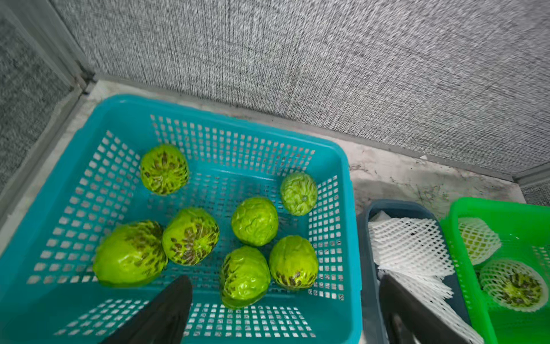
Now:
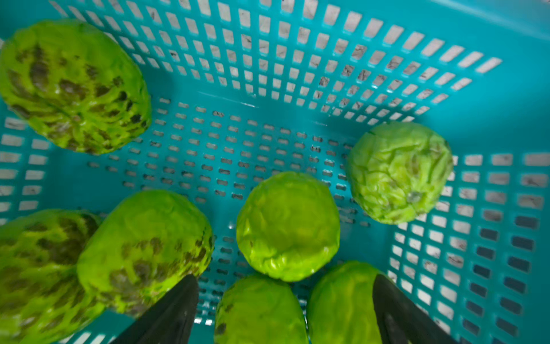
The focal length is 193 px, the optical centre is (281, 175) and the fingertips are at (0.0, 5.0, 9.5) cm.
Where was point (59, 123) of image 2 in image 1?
[159, 179]
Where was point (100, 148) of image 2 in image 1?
[167, 191]
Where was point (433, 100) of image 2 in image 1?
[305, 164]
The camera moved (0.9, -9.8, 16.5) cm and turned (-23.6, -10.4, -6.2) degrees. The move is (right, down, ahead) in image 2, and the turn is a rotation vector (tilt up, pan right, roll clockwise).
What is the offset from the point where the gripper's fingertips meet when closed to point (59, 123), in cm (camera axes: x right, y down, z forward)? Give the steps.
Match in image 1: (159, 179)
Lens distortion: small
With the camera's turn undone = (159, 179) rotated by (23.6, 10.4, 6.2) degrees = (200, 87)
Shift in x = 200 − 59 = 141 px
Pixels from centre = 200 − 281 = -81 px
Depth = (focal length × move right − pixels from centre × move ahead) / shift = (193 × 0.9 − (-81) × 16.5) / 141 = (173.7 − (-1336.5)) / 141 = 1510.2 / 141 = 10.7 cm
Right of the camera ≈ -12.4 cm
Down from the camera ≈ -2.7 cm
From the fingertips = (right, down, depth) − fingertips = (-12.4, -2.7, 10.7) − (0.0, 5.0, 9.5) = (-12.4, -7.7, 1.2) cm
Between the fingers? no
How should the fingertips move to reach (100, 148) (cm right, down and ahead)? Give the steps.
Match in image 1: (167, 191)
Lens distortion: small
With the camera's turn undone = (167, 191) rotated by (23.6, 10.4, 6.2) degrees = (208, 101)
Shift in x = 208 − 100 = 108 px
Pixels from centre = 208 − 281 = -73 px
Depth = (focal length × move right − pixels from centre × move ahead) / shift = (193 × 0.9 − (-73) × 16.5) / 108 = (173.7 − (-1204.5)) / 108 = 1378.2 / 108 = 12.8 cm
Right of the camera = (x − centre x) × depth / focal length = (100 − 281) × 12.8 / 193 = -12.0 cm
Down from the camera = (y − centre y) × depth / focal length = (148 − 175) × 12.8 / 193 = -1.8 cm
From the fingertips = (right, down, depth) − fingertips = (-12.0, -1.8, 12.8) − (0.0, 5.0, 9.5) = (-12.0, -6.8, 3.3) cm
Between the fingers? no
